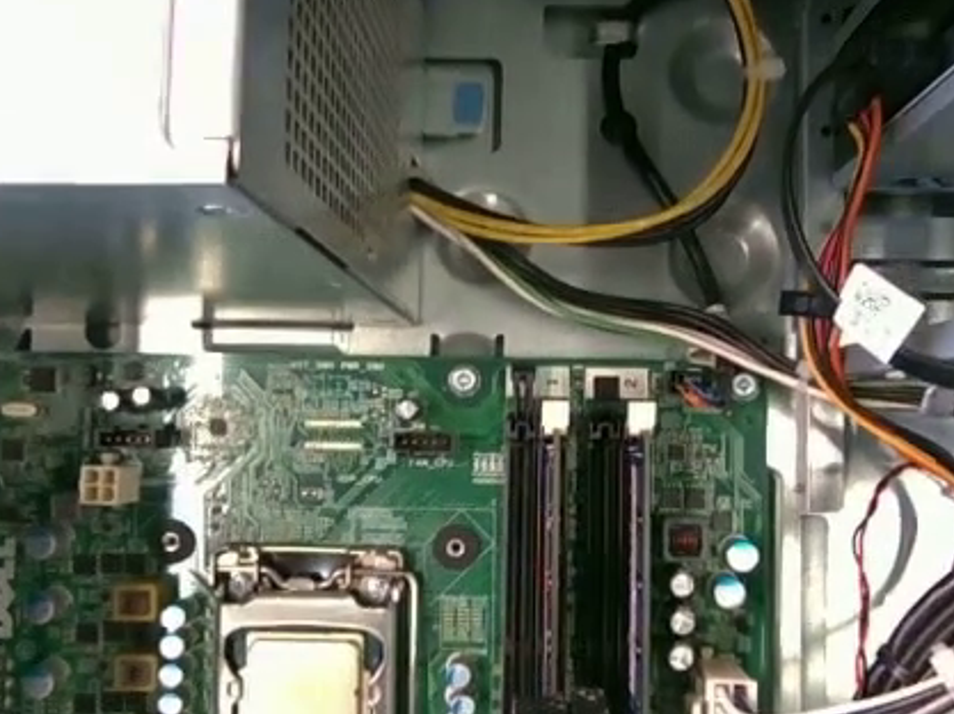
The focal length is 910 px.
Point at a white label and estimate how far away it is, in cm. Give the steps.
Position in the image: (877, 314)
Opposite edges: (840, 294), (904, 338)
Size in the image = sqrt((904 - 840)^2 + (338 - 294)^2) = 78 px
Actual size: about 1.3 cm
Distance = focal length * actual size / size in the image = 910 * 1.3 / 78 = 15.2 cm
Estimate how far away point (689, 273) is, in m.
0.247
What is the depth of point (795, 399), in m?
0.242
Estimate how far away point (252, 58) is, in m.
0.102
